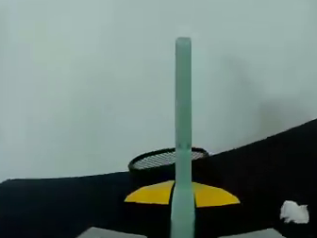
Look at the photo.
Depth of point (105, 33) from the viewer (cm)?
44.3 centimetres.
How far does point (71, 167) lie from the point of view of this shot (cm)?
45.9 centimetres.
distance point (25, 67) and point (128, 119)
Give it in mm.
307 millimetres.
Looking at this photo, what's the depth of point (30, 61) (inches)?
16.5 inches.
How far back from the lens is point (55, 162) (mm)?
451 millimetres.
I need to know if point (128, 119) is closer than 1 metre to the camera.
Yes.
